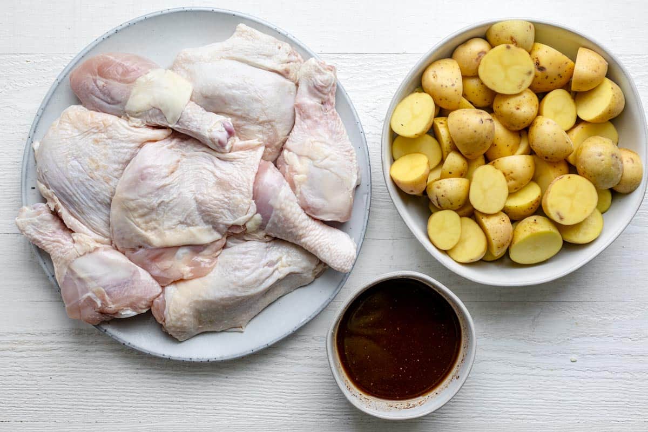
Question: Please tell me the depth of the whole baby potato at pixel <599, 162> as seen from the camera. Tell me briefly.
Answer: Approximately 64 centimeters.

Question: need width of the small ceramic bowl at pixel <424, 399>
Tell me briefly.
Answer: Around 11 centimeters across.

Question: Width across the yellow potato at pixel <569, 200>, please. Tell me briefly.
Answer: Something like 4 centimeters.

Question: The whole baby potato at pixel <599, 162>: how wide? Tell me briefly.
Answer: The whole baby potato at pixel <599, 162>: about 4 centimeters.

